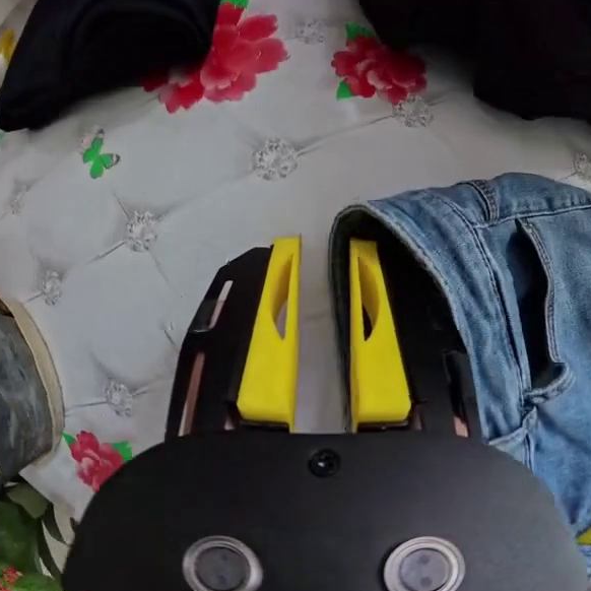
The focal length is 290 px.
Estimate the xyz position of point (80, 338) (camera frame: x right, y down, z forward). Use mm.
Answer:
(-177, 43, 202)

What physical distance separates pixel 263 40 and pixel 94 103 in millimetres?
169

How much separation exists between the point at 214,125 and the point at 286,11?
133 millimetres

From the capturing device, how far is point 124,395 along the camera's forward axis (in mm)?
200

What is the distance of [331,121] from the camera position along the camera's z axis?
0.568ft

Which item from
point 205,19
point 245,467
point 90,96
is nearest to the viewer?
point 245,467

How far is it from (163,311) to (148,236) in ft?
0.177

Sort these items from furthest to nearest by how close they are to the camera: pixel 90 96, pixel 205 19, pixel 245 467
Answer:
1. pixel 90 96
2. pixel 205 19
3. pixel 245 467

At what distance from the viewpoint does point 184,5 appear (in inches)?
4.70

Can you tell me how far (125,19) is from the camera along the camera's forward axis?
0.373 feet

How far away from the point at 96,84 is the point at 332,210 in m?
0.240

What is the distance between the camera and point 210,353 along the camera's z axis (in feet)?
0.263

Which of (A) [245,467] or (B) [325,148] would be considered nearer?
(A) [245,467]

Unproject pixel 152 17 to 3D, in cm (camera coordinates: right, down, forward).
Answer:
(-10.5, -17.5, 11.8)

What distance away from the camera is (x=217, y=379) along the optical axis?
74mm

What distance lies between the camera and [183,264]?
0.617 feet

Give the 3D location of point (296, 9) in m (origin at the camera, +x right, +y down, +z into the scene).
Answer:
(-0.008, -0.248, 0.169)

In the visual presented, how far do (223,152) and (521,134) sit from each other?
0.238m

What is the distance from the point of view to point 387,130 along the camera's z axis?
170 mm

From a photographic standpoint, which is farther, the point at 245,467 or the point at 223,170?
the point at 223,170

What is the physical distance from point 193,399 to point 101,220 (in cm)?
19.5

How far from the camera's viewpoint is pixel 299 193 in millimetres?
178

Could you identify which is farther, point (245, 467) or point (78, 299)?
point (78, 299)
